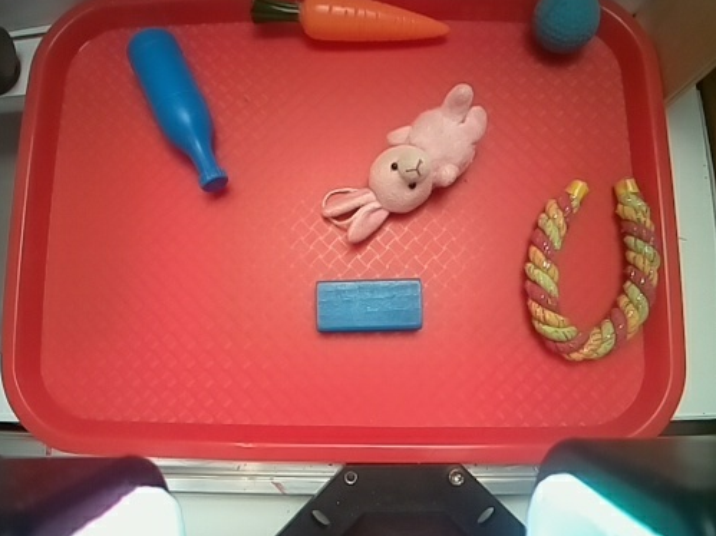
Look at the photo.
Two boxes are each made to snugly fit one item, the red tray at x=185, y=394 or the flat blue block at x=369, y=305. Which box is made for the red tray at x=185, y=394, the bigger box or the smaller box?
Answer: the bigger box
Put a dot at the midpoint of the blue crocheted ball and the blue bottle at x=177, y=108: is the blue bottle at x=177, y=108 to the dot's right or left?
Answer: left
Moving a pointer rightward across the image, is the blue bottle at x=177, y=108 reached after the pink plush rabbit?
Answer: no
Would it be wrong to call the red tray at x=185, y=394 the larger one compared with the flat blue block at x=369, y=305?
Answer: no
If you ran np.flipud on the photo, which side would the blue crocheted ball appear on, right or left?
Answer: right
